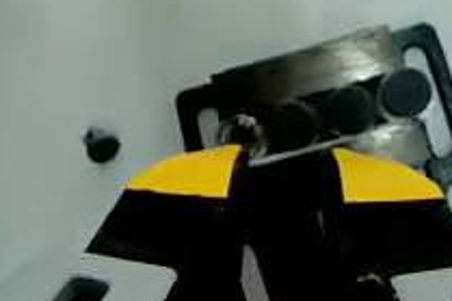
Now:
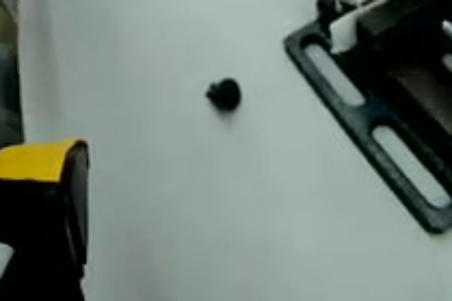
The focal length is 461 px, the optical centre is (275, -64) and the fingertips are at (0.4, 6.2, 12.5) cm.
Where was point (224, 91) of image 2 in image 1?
[102, 148]
